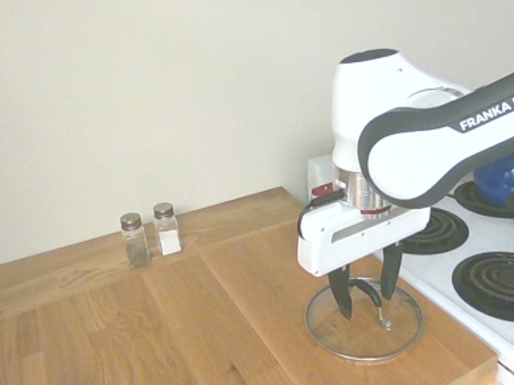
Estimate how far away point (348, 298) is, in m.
0.691
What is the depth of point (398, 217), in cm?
68.8
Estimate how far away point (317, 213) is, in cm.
62.1
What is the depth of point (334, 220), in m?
0.621
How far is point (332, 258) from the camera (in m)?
0.639
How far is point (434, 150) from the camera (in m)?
0.469
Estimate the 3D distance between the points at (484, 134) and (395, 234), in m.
0.271
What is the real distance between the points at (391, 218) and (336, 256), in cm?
9.3
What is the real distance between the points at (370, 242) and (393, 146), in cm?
22.0
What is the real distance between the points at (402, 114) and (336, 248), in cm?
21.7
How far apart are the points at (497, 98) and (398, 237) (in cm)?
30.2
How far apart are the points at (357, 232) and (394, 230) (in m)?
0.065
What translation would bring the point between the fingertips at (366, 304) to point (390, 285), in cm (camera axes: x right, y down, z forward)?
3.3, -2.7, 0.1
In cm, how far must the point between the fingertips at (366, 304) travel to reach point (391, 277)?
5.2
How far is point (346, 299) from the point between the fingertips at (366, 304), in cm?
5.7
